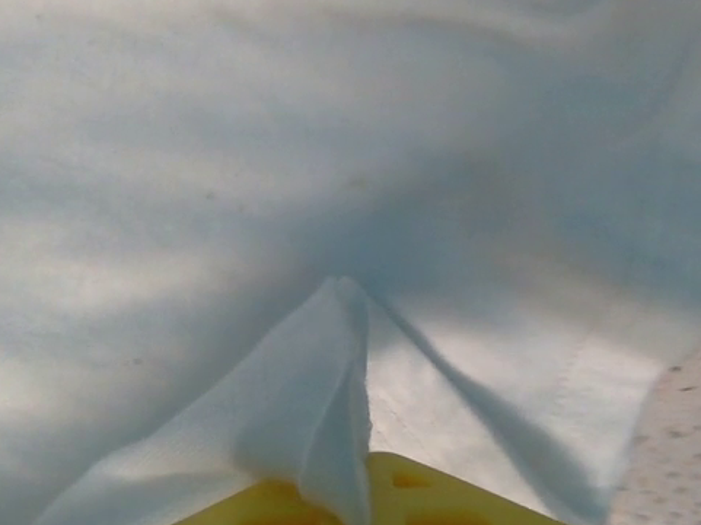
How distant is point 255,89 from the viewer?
12.3cm

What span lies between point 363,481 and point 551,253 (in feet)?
0.24

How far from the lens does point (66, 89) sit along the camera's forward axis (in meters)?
0.12

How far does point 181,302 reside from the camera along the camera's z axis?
131 mm

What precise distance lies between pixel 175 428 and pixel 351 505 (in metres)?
0.07

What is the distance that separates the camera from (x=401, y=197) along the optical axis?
0.418 ft

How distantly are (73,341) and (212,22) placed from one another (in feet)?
0.26

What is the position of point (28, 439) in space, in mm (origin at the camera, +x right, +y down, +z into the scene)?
(-78, 43, 138)

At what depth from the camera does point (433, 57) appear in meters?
0.12

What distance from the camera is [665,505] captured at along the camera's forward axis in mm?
141

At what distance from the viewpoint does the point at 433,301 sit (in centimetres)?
13.2

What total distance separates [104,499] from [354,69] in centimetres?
11.5

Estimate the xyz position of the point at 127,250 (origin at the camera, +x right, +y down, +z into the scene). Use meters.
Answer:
(-0.050, -0.003, 0.129)

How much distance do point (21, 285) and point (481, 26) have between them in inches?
4.63

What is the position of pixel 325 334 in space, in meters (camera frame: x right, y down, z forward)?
(-0.005, 0.016, 0.124)

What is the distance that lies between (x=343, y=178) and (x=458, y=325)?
43 millimetres

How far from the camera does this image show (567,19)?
12.0cm

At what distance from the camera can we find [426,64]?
122mm
